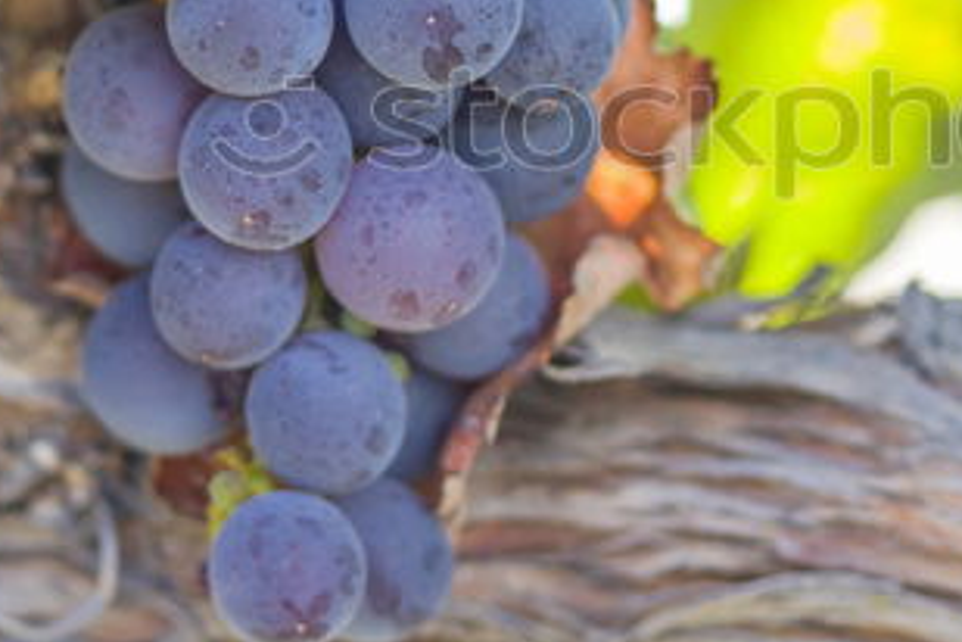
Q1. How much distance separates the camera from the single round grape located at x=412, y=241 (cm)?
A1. 34.0 centimeters

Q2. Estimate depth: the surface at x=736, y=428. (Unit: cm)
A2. 38.7 centimeters

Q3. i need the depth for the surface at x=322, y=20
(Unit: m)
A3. 0.333 meters

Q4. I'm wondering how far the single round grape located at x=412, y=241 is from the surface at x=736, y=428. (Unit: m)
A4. 0.057 meters

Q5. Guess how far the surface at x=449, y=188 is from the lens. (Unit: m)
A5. 0.342 meters

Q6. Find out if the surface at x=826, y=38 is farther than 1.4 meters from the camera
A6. no

